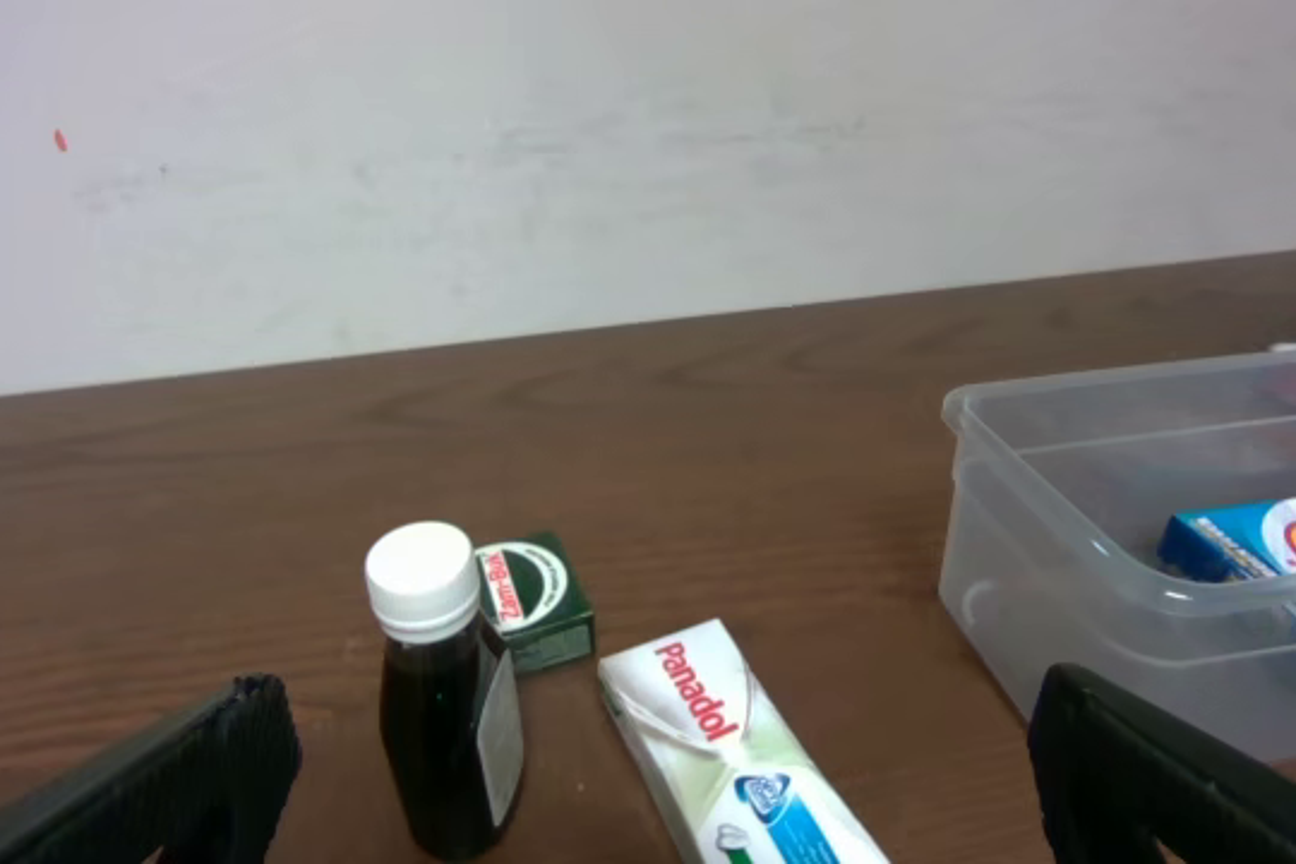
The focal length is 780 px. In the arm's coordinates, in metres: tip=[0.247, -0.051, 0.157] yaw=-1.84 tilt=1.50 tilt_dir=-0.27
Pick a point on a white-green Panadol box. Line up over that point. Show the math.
White-green Panadol box: pixel (752, 812)
Spot straight below the gripper: below the image
Error right in the image ≈ 0.033 m
Error up in the image ≈ 0.077 m
Image right, in the arm's axes = (cos(yaw), sin(yaw)) = (cos(-1.84), sin(-1.84)) = (-0.266, -0.964)
Image up, in the arm's axes = (-sin(yaw), cos(yaw)) = (0.964, -0.266)
Move = error right · image right + error up · image up = 0.033 · (-0.266, -0.964) + 0.077 · (0.964, -0.266) = (0.065, -0.052) m
New position = tip + move = (0.247, -0.051) + (0.065, -0.052) = (0.312, -0.103) m
Distance to move = √(0.065² + (-0.052)²) = 0.083 m
Lined up before the move (within 0.02 m)? 0.083 ≥ 0.02, so no
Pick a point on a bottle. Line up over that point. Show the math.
Bottle: pixel (450, 718)
Spot straight below the gripper: below the image
Error right in the image ≈ -0.054 m
Error up in the image ≈ 0.084 m
Image right, in the arm's axes = (cos(yaw), sin(yaw)) = (cos(-1.84), sin(-1.84)) = (-0.266, -0.964)
Image up, in the arm's axes = (-sin(yaw), cos(yaw)) = (0.964, -0.266)
Move = error right · image right + error up · image up = -0.054 · (-0.266, -0.964) + 0.084 · (0.964, -0.266) = (0.095, 0.030) m
New position = tip + move = (0.247, -0.051) + (0.095, 0.030) = (0.342, -0.021) m
Distance to move = √(0.095² + 0.030²) = 0.100 m
Lined up before the move (within 0.02 m)? 0.100 ≥ 0.02, so no
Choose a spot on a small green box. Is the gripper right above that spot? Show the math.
Small green box: pixel (538, 613)
Spot straight below the gripper: below the image
Error right in the image ≈ -0.041 m
Error up in the image ≈ 0.169 m
Image right, in the arm's axes = (cos(yaw), sin(yaw)) = (cos(-1.84), sin(-1.84)) = (-0.266, -0.964)
Image up, in the arm's axes = (-sin(yaw), cos(yaw)) = (0.964, -0.266)
Move = error right · image right + error up · image up = -0.041 · (-0.266, -0.964) + 0.169 · (0.964, -0.266) = (0.174, -0.005) m
New position = tip + move = (0.247, -0.051) + (0.174, -0.005) = (0.421, -0.056) m
Distance to move = √(0.174² + (-0.005)²) = 0.174 m
Lined up (within 0.02 m)? 0.174 ≥ 0.02, so no
